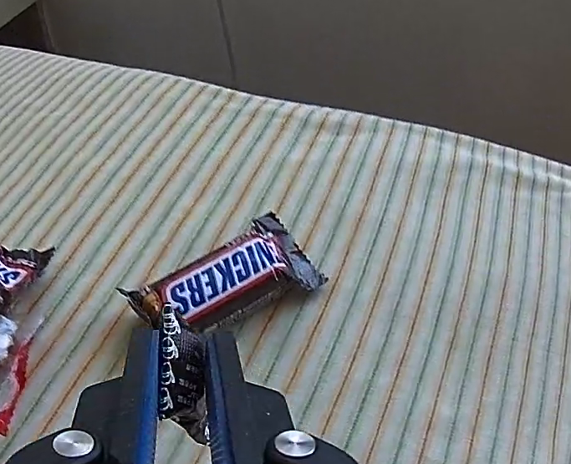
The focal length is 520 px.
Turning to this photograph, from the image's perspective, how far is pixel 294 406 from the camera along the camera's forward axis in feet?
0.597

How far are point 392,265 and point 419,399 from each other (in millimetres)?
62

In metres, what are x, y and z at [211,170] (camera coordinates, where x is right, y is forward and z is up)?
(-0.037, 0.258, 0.031)

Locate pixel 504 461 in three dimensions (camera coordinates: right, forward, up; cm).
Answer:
(8.7, 16.9, -8.5)

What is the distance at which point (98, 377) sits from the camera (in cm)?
18.3

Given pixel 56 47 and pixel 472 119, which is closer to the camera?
pixel 472 119

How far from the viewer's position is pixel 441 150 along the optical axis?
27.4 cm

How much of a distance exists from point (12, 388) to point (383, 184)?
192 millimetres

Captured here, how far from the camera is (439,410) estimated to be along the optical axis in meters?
0.183

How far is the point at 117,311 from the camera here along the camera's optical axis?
203mm

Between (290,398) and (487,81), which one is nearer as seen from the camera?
(290,398)

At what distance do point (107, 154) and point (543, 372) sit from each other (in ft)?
0.783

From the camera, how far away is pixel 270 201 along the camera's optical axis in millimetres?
247

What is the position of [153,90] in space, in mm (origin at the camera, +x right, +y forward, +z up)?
(-78, 298, 86)

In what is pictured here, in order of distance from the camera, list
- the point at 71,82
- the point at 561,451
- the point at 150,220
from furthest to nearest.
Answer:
the point at 71,82, the point at 150,220, the point at 561,451

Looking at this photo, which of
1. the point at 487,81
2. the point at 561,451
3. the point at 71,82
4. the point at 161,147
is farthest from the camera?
the point at 487,81

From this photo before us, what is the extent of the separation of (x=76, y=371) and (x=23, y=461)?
0.127 metres

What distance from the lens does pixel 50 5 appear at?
0.698 m

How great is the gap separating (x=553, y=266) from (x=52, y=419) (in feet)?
0.756

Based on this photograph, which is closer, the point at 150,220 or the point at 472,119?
the point at 150,220

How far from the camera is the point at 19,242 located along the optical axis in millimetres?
219

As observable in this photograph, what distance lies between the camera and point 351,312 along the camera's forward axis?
21.0cm

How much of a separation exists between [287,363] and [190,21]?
58.0cm
